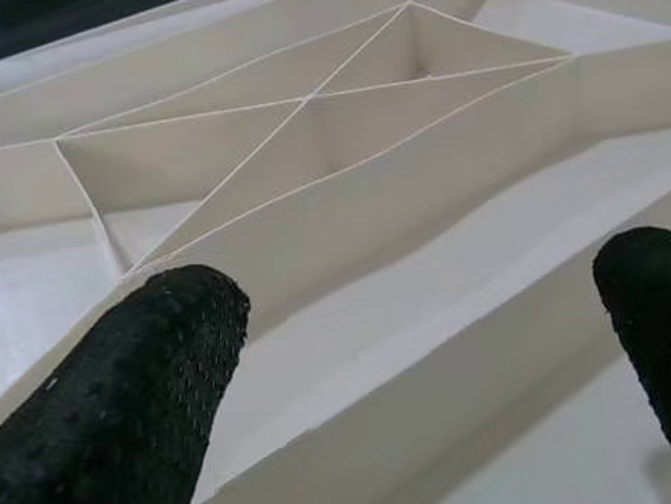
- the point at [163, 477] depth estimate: 0.07 m.
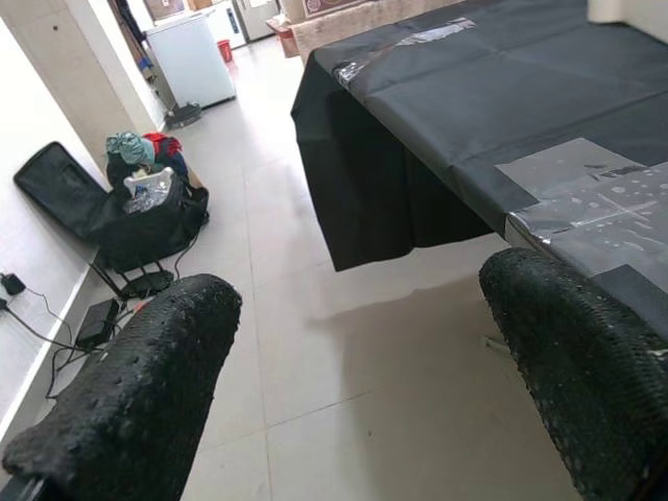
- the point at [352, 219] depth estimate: 0.87 m.
